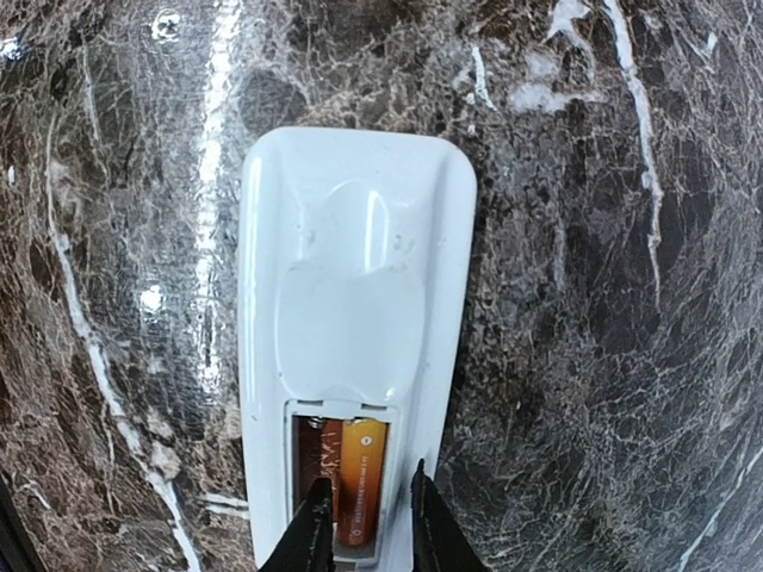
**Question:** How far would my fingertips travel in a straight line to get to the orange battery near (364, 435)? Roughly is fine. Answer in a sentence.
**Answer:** The orange battery near (364, 435) sits 2 cm from the gripper's fingertips.

